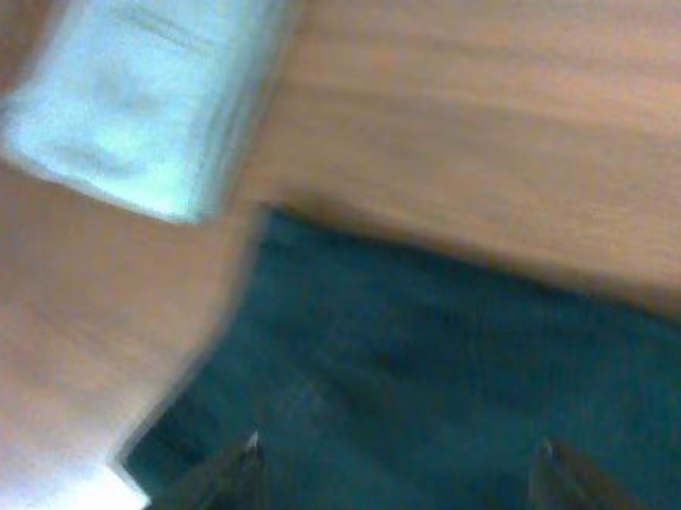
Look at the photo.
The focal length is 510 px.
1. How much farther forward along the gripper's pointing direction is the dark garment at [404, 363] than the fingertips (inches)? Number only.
7.7
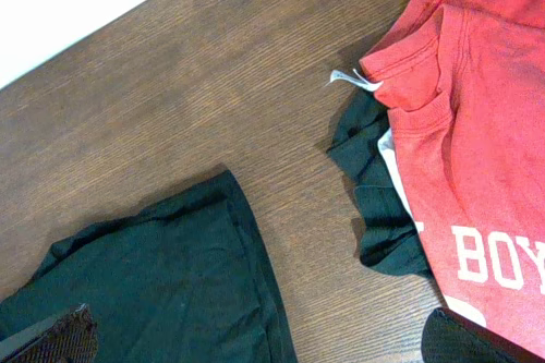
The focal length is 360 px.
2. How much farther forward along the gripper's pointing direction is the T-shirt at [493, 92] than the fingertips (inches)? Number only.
8.1
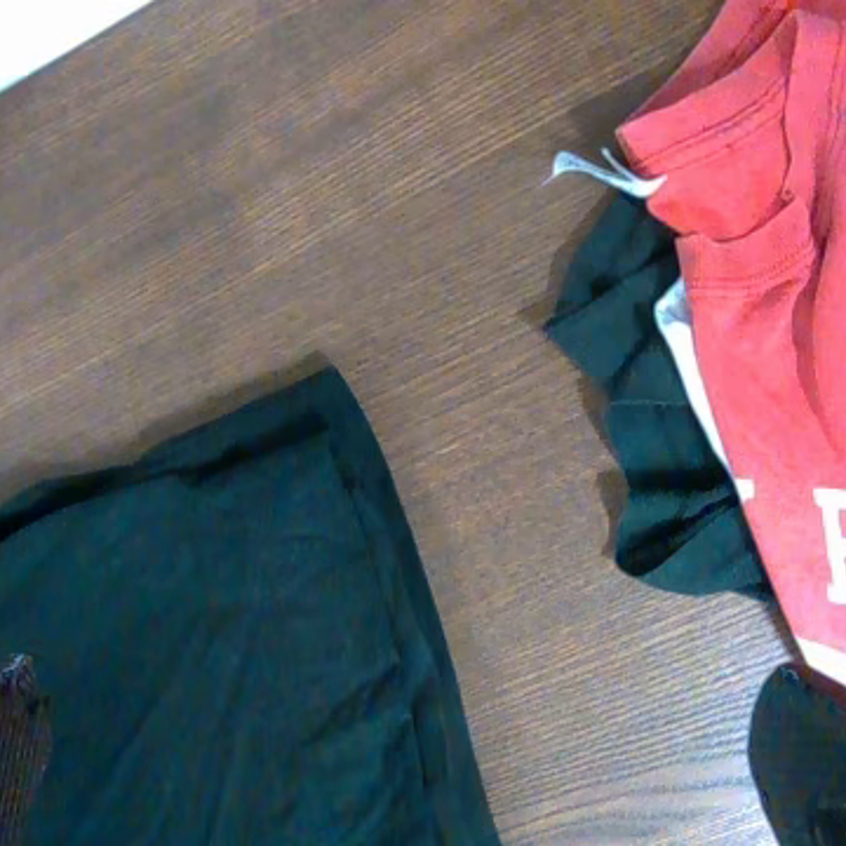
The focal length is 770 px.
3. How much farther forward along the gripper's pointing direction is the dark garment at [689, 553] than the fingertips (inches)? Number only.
6.6
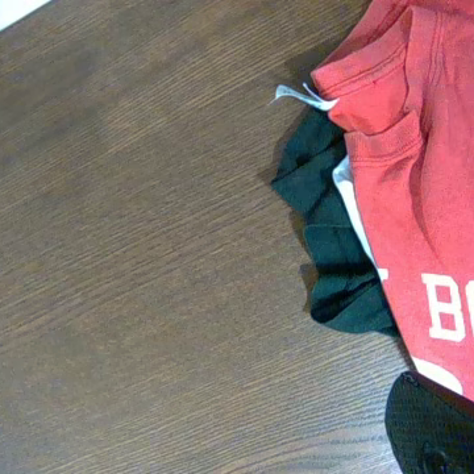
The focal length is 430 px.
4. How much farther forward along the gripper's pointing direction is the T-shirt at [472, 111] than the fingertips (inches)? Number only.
8.1
